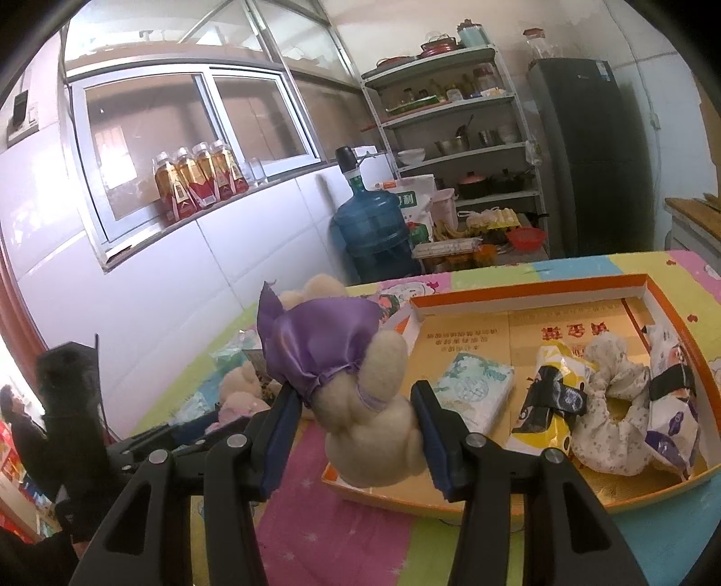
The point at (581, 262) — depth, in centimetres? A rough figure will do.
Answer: 30 cm
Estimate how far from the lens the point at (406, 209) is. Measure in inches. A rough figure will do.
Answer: 50 in
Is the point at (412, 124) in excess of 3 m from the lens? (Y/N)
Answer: N
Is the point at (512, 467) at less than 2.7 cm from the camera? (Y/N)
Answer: N
